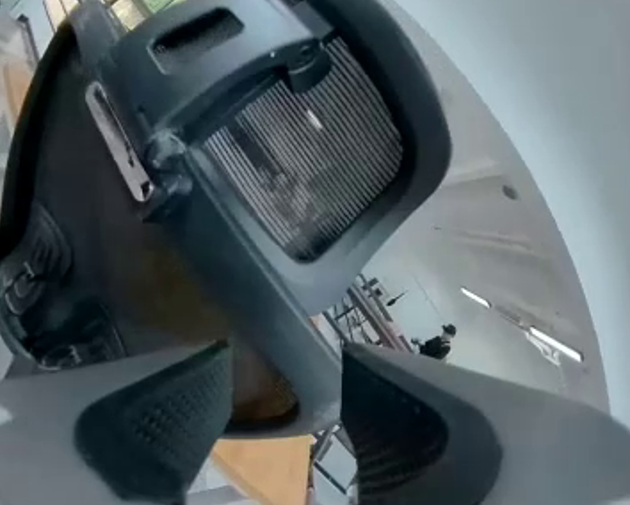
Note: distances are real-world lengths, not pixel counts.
Tell me how far it is between point 410,8 and point 508,107. Tell me briefly. Answer: 2.7 feet or so.
Is the camera more than 2 feet away from point 508,107? Write 1 for yes and 0 for no. Answer: 1
Point 454,34 from point 508,66, distance? Tell me briefly. Answer: That's roughly 1.3 feet.
